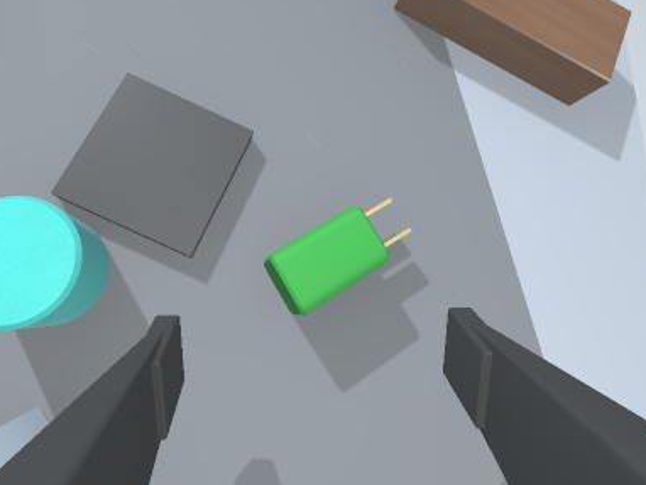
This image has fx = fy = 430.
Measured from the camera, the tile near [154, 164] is 15.0 cm away.
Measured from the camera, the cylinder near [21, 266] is 11.2 cm away.
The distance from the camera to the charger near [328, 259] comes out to 14.2 cm.
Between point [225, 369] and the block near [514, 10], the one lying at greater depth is the block near [514, 10].
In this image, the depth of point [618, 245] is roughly 19.9 cm.
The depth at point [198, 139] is 15.5 cm.
